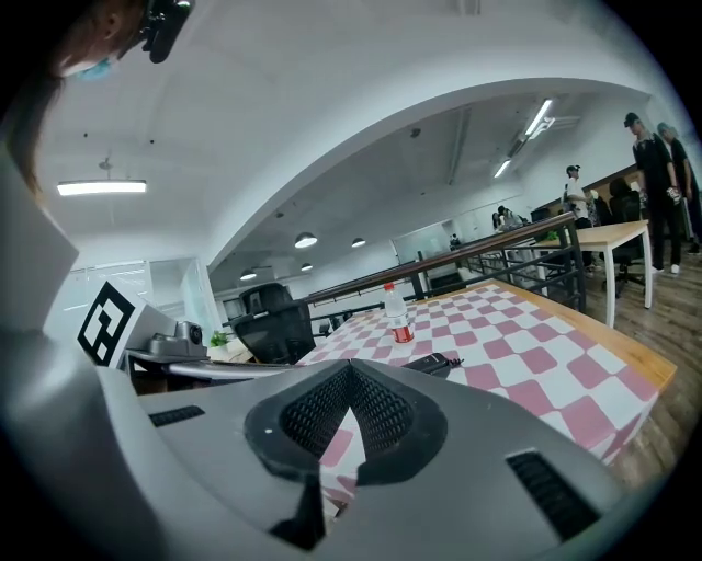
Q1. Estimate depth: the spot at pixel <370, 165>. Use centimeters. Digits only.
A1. 326.8

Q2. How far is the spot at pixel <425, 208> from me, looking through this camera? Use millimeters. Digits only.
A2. 4930

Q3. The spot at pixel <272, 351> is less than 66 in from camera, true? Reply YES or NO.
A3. YES

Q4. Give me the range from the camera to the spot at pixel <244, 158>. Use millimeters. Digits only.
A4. 1801

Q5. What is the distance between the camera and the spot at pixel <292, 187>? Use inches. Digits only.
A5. 62.4

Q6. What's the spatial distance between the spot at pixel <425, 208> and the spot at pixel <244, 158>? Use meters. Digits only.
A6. 5.085

